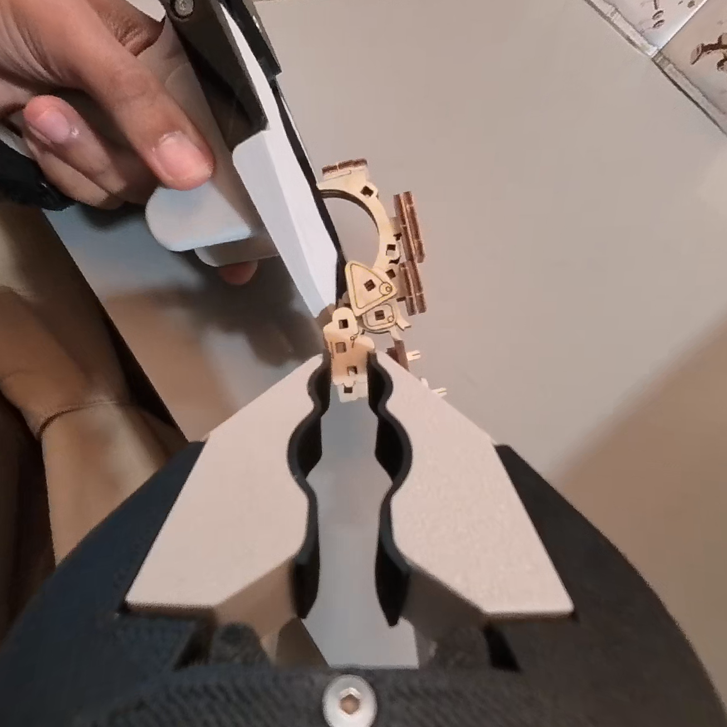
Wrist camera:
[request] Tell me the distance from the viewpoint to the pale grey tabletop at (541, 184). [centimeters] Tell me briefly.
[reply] Estimated at 29.1 cm.
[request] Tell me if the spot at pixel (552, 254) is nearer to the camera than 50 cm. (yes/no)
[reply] Yes.
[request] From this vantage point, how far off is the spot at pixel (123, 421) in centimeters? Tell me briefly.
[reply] Roughly 23.7 cm from the viewpoint.
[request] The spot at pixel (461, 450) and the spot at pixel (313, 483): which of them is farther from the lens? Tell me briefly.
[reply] It would be the spot at pixel (313, 483).
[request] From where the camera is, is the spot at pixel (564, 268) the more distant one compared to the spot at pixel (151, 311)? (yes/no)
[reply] Yes.
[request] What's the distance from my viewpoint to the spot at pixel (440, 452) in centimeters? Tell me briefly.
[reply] Estimated at 9.1 cm.
